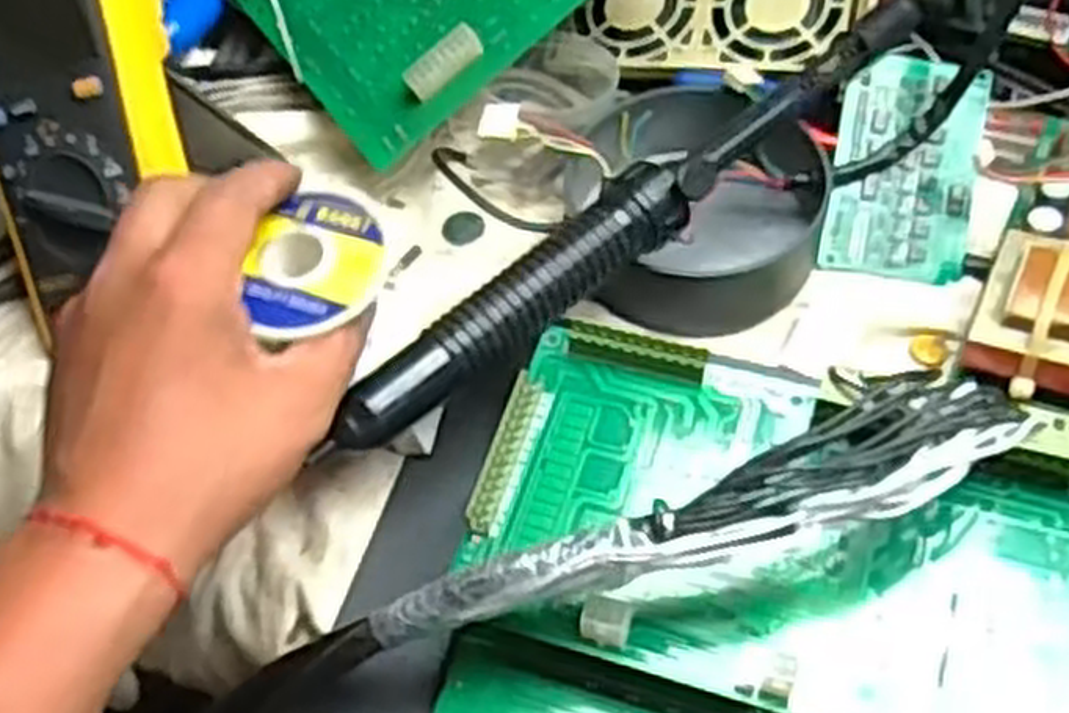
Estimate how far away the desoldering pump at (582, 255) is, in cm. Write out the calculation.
Edge pixels: (315, 454), (921, 15)
True span ≈ 29.0 cm
Span in pixels = sqrt((921 - 315)^2 + (454 - 15)^2) = 748 px
Focal length ≈ 1230 px
Distance from the camera = focal length * true span / span in pixels = 1230 * 29.0 / 748 = 47.7 cm
